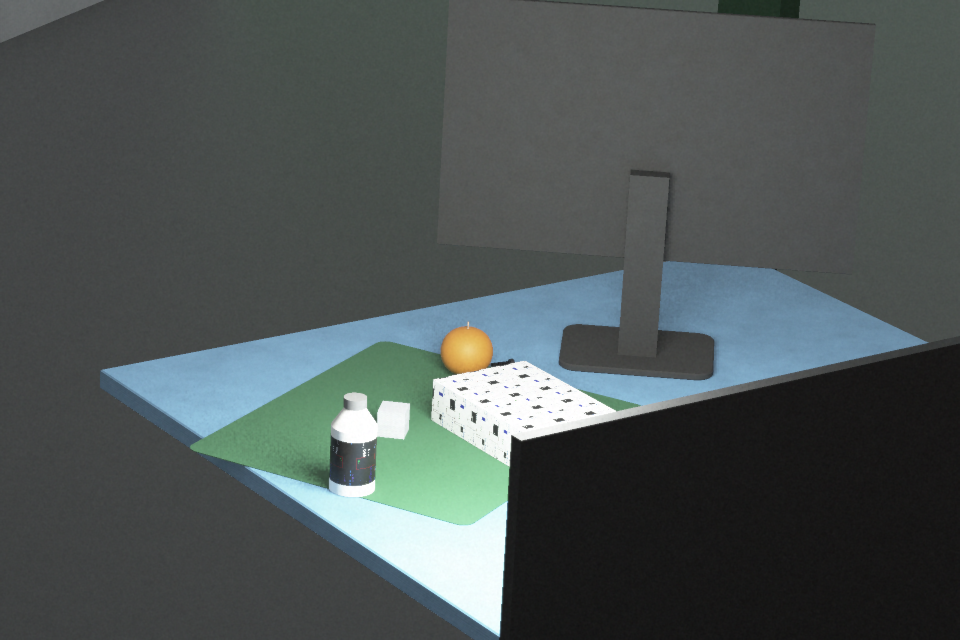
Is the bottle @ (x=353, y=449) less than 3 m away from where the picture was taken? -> No.
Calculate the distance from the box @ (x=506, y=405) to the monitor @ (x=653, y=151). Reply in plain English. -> The segment joining the box @ (x=506, y=405) and the monitor @ (x=653, y=151) has a length of 0.48 m.
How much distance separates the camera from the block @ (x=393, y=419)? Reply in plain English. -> The block @ (x=393, y=419) has a depth from the camera of 4.58 m.
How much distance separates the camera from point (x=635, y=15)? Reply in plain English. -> Judging by eye, point (x=635, y=15) is 4.75 m from the camera.
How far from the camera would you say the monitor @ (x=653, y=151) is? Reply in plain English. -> Measured from the camera, the monitor @ (x=653, y=151) is 4.82 m away.
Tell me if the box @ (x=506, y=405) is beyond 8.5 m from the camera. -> No.
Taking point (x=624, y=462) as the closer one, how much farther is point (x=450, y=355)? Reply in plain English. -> The depth offset of point (x=450, y=355) relative to point (x=624, y=462) is 0.76 m.
